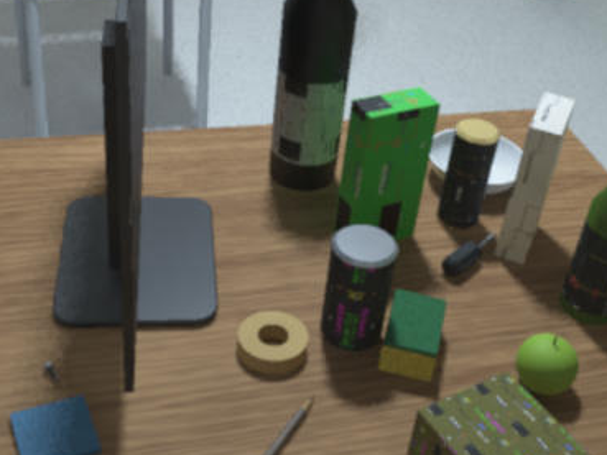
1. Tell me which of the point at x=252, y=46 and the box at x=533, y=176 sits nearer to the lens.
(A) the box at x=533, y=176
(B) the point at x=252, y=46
A
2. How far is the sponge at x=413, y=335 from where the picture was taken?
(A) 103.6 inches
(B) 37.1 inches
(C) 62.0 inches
B
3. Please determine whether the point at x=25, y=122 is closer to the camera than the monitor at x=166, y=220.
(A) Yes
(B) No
B
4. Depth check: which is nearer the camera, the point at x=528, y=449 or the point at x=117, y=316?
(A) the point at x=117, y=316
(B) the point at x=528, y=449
B
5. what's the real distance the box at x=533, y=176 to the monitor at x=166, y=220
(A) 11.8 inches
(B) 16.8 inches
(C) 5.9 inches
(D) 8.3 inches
B
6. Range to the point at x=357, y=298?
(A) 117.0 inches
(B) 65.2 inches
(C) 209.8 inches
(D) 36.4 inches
D
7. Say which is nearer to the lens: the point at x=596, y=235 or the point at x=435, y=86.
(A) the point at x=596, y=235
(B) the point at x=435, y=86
A
